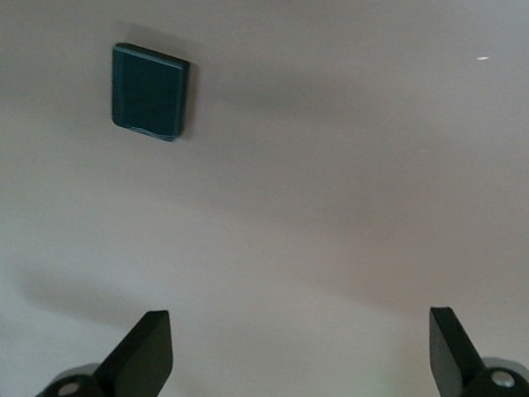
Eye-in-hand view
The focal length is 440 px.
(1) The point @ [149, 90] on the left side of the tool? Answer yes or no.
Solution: Yes.
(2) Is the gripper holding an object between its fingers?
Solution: No, it is not.
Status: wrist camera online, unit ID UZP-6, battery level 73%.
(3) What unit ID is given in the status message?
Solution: The unit ID given is UZP-6.
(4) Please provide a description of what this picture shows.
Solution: The picture shows a dark, roughly rectangular object with rounded corners lying on a plain, pale surface, with two black gripper fingers visible at the lower edge.
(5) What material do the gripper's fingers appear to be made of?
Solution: They appear to be made of black plastic or coated metal.
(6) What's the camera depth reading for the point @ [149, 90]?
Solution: Maybe 0.421 m.
